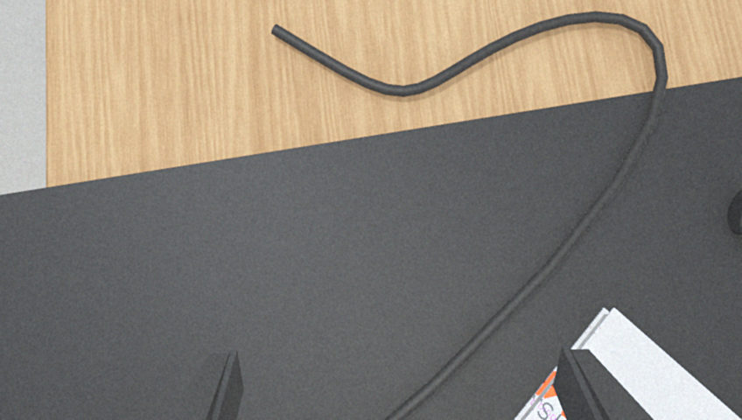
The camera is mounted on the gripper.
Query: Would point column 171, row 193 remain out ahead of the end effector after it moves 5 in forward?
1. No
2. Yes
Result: 1
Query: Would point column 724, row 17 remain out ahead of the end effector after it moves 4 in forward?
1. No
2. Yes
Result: 2
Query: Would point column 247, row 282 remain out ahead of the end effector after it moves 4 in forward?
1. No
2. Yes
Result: 1
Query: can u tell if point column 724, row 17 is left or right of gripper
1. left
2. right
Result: 2
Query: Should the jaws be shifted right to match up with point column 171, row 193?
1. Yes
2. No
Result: 2
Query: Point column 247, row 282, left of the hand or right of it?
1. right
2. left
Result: 2
